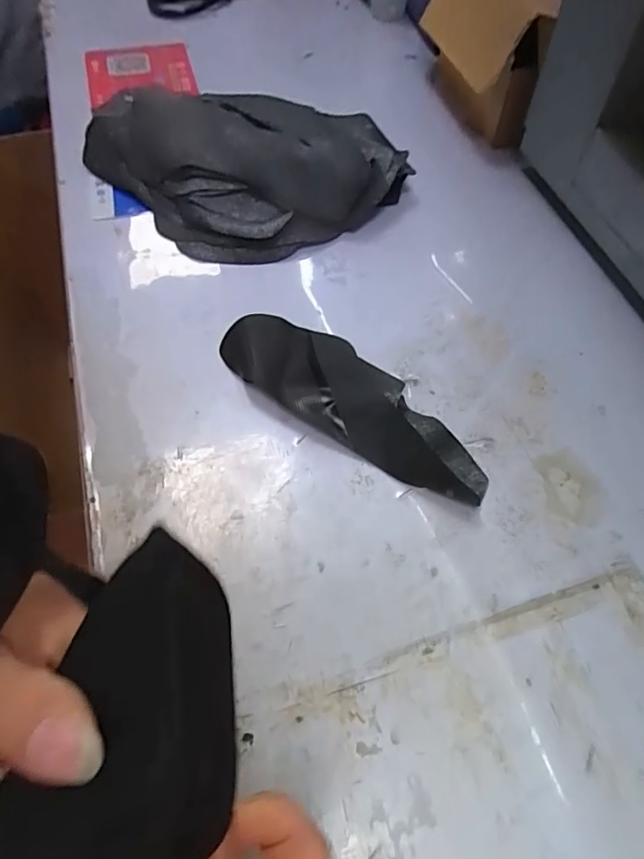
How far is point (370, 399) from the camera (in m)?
0.365
